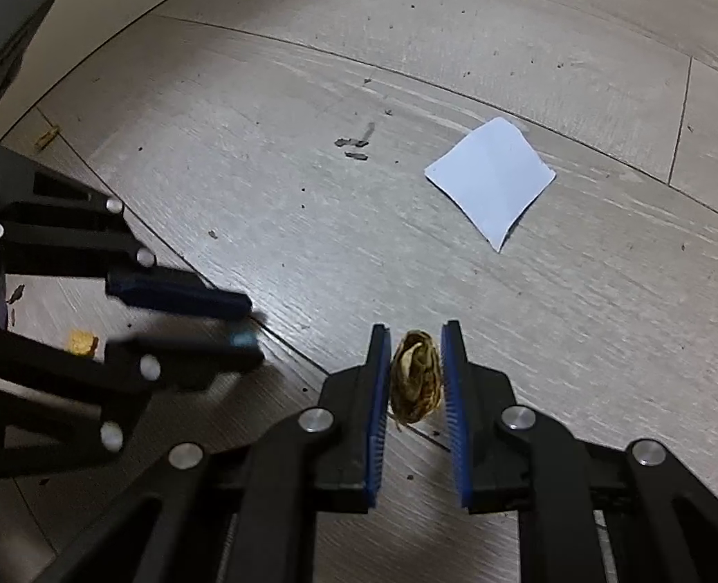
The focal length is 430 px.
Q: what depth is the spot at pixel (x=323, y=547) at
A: 0.131 m
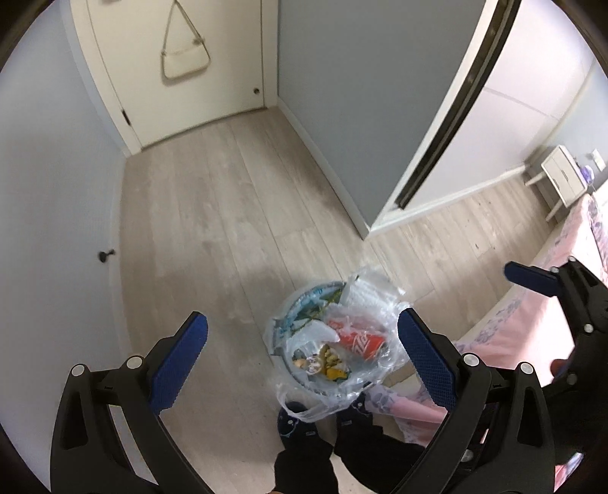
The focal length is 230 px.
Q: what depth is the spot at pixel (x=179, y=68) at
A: 0.749 m
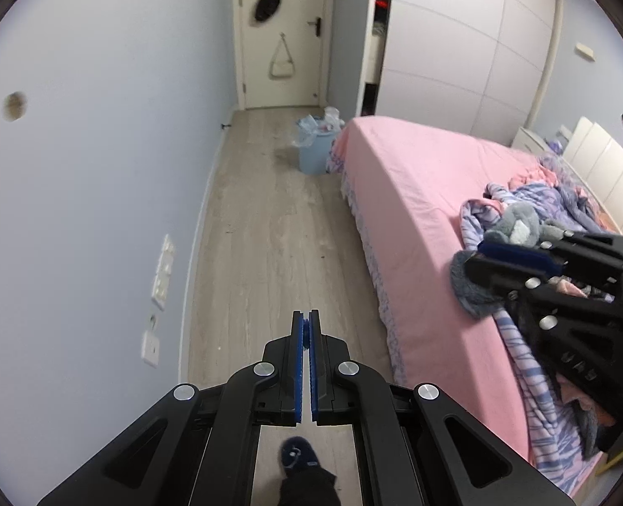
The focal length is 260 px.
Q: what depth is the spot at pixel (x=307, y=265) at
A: 1.187 m
